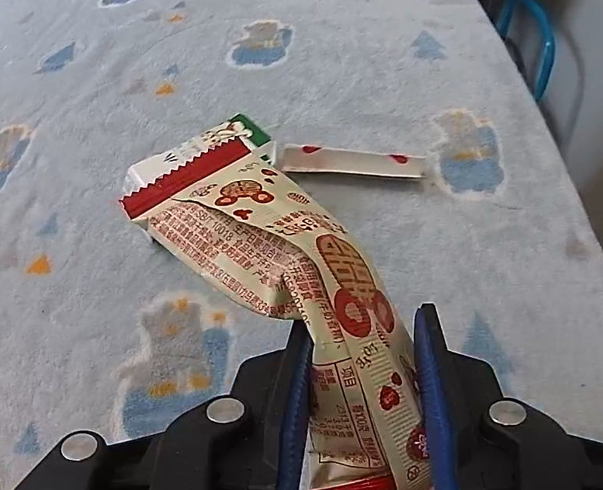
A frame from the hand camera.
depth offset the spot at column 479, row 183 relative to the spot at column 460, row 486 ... 223 mm
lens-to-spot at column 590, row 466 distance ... 64 mm
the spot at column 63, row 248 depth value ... 258 mm
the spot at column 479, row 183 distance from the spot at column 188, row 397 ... 214 mm
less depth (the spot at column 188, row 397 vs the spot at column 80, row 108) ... the spot at column 188, row 397
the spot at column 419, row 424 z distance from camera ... 102 mm
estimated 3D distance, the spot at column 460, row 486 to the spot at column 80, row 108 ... 369 mm
